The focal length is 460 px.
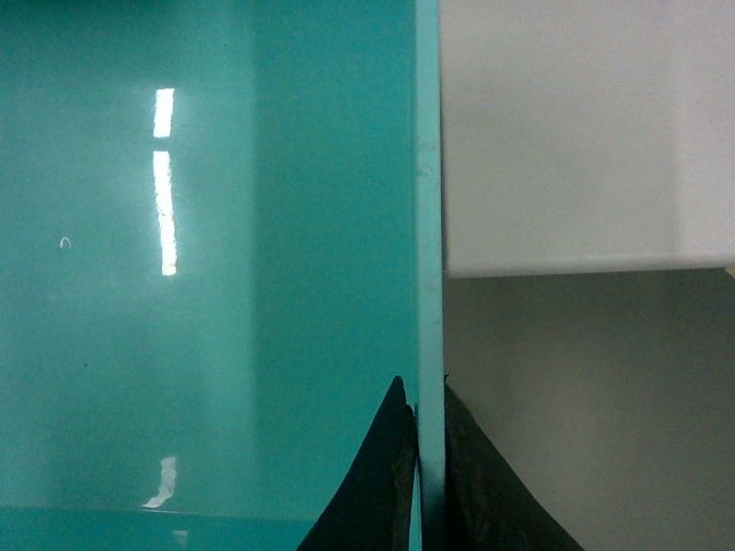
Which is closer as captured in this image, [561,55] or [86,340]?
[86,340]

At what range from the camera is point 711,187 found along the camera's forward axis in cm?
23.9

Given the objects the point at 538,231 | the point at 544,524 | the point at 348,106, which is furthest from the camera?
the point at 538,231

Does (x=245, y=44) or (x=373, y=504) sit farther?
(x=245, y=44)

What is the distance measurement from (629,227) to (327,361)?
0.570ft

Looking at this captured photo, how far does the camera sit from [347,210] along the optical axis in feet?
0.592

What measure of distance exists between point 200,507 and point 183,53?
18.4 centimetres

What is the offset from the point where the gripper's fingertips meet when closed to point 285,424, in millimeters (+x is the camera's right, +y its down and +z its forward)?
(-45, 32, 80)

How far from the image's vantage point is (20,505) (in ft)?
0.625

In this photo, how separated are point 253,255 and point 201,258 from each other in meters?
0.021

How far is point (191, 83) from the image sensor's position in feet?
0.606

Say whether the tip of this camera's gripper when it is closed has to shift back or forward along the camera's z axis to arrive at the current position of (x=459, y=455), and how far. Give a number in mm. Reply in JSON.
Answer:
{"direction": "back", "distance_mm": 27}

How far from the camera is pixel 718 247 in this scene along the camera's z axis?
235 mm

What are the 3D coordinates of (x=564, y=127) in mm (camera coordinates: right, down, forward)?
(99, -84, 244)

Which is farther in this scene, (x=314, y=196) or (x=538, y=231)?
(x=538, y=231)

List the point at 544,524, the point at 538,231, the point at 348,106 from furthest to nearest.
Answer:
1. the point at 538,231
2. the point at 348,106
3. the point at 544,524

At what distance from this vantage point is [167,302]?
0.185 metres

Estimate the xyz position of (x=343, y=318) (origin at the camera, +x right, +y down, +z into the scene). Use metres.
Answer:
(-0.013, 0.013, 0.180)

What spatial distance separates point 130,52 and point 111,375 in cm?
13.3

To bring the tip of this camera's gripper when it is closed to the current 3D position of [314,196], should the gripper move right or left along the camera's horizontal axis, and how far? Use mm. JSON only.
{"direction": "left", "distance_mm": 34}

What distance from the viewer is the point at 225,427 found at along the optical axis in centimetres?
18.3

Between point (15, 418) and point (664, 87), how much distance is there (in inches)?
13.56

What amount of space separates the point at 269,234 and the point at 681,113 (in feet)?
0.726

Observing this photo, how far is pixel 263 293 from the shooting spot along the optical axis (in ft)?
0.600

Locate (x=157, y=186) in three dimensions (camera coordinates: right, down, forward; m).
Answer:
(-0.089, -0.040, 0.185)

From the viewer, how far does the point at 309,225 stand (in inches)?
7.16

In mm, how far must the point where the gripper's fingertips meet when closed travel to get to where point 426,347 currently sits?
17
